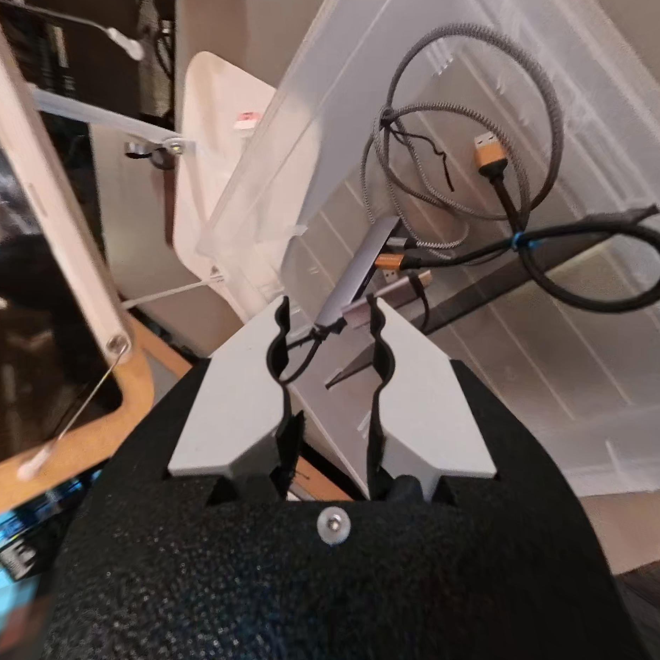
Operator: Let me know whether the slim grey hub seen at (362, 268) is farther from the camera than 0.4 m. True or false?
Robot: False.
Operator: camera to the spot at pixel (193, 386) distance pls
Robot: Approx. 0.083 m.
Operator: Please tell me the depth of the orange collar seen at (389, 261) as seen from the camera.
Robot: Approx. 0.199 m.
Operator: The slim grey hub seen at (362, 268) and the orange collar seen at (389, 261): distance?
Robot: Approx. 0.020 m.
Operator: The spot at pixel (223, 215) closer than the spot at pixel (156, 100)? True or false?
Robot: True.
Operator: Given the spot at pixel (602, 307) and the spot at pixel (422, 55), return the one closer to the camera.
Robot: The spot at pixel (602, 307).
